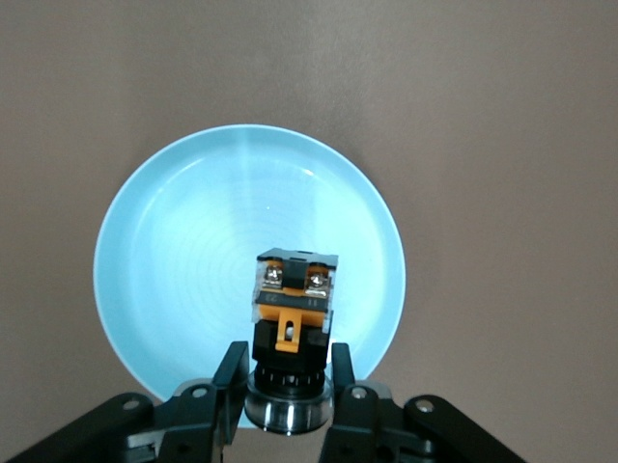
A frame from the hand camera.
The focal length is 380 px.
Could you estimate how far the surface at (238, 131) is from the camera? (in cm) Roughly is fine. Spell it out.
twenty-one centimetres
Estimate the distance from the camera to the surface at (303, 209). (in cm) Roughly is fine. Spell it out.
twenty-three centimetres
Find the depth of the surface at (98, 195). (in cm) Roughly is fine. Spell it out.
twenty-three centimetres
